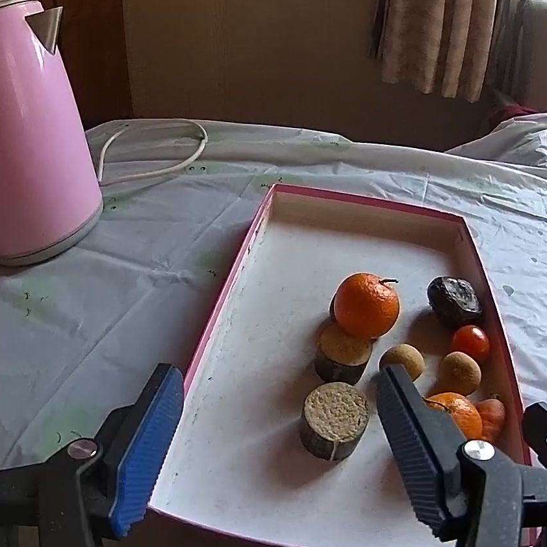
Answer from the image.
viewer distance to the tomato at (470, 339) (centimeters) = 23.5
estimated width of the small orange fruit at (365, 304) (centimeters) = 3.8
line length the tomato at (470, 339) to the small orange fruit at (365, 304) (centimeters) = 8.3
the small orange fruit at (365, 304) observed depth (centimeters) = 21.5
